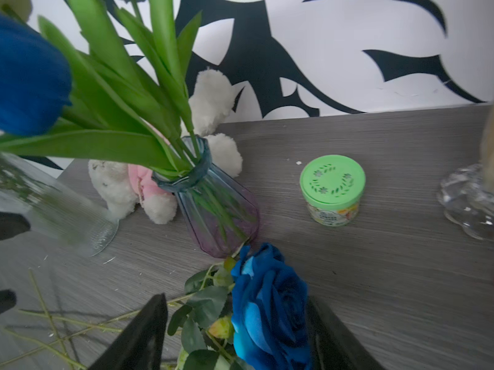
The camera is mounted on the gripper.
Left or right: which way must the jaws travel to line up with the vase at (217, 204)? left
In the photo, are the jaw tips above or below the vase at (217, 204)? below
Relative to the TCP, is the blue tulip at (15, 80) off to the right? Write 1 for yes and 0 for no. 0
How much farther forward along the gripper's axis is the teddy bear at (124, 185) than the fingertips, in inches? approx. 10.4 inches
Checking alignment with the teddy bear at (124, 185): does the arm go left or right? left
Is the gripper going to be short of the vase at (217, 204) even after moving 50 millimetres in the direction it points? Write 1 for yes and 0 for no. 1
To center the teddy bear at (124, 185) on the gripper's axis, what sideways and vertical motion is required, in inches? left 8.4 inches / down 2.9 inches
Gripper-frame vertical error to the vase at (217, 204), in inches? down 0.9 inches
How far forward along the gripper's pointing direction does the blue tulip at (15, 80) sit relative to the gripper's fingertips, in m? approx. 0.009 metres
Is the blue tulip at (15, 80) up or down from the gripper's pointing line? up
